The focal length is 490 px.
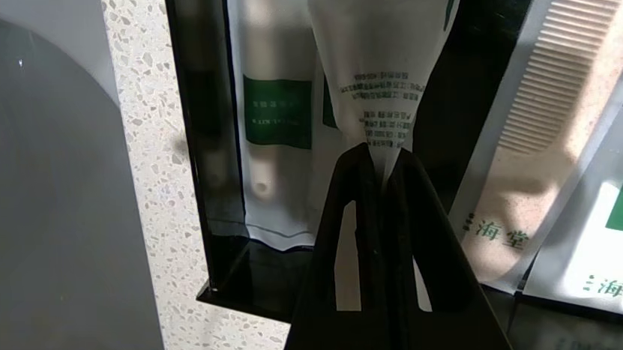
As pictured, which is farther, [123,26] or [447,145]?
[123,26]

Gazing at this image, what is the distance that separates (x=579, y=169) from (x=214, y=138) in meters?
0.135

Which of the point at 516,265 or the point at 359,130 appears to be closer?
the point at 359,130

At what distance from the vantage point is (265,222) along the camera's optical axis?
0.222 meters

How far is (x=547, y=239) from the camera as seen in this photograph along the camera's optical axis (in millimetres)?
185

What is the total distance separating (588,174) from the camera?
16.6cm

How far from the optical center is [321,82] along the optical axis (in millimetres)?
176

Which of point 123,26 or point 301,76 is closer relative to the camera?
point 301,76

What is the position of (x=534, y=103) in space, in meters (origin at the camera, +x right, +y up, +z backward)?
(0.076, 0.024, -0.160)

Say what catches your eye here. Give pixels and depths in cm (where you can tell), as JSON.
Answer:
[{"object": "green label", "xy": [265, 96], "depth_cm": 18.5}, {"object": "wrapped comb", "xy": [554, 103], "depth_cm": 15.8}, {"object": "long clear-wrapped stick", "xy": [381, 58]}]

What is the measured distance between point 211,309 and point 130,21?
159 millimetres

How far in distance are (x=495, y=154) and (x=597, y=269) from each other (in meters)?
0.063

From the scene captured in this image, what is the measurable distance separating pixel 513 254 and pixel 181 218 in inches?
6.30

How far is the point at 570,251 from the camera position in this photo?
18.3 centimetres

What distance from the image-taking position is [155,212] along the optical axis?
255 mm

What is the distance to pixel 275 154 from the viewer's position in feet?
0.651

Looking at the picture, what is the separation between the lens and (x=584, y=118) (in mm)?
157

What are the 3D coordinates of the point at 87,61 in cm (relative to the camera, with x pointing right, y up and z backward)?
(-22.8, 11.5, -51.0)
